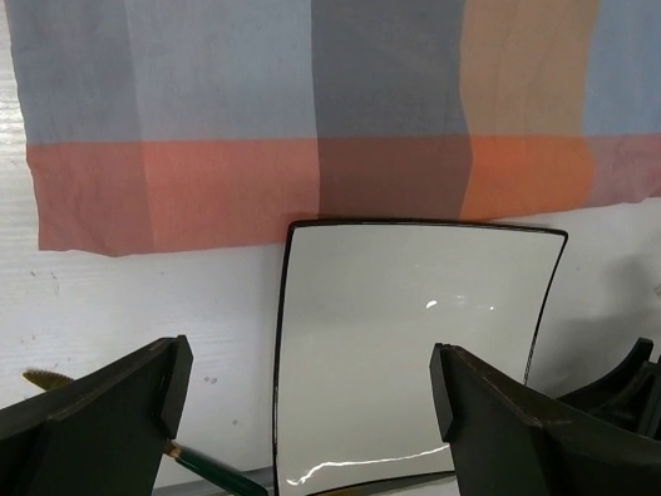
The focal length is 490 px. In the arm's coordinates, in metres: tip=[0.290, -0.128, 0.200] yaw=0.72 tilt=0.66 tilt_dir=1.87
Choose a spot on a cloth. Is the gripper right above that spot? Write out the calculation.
Cloth: at (197, 119)
Going straight down, the gripper lands at: (234, 245)
Gap right in the picture ~ -0.019 m
Gap up in the picture ~ 0.075 m
Picture right, in the arm's axes = (cos(yaw), sin(yaw)) = (cos(0.72), sin(0.72)) = (0.752, 0.659)
Picture up, in the arm's axes = (-sin(yaw), cos(yaw)) = (-0.659, 0.752)
Move = gap right * picture right + gap up * picture up = -0.019 * (0.752, 0.659) + 0.075 * (-0.659, 0.752) = (-0.064, 0.044) m
Goal = tip + move = (0.290, -0.128) + (-0.064, 0.044) = (0.226, -0.084) m
Distance to move = sqrt((-0.064)**2 + 0.044**2) = 0.078 m
Lined up (within 0.02 m)? 0.078 >= 0.02, so no
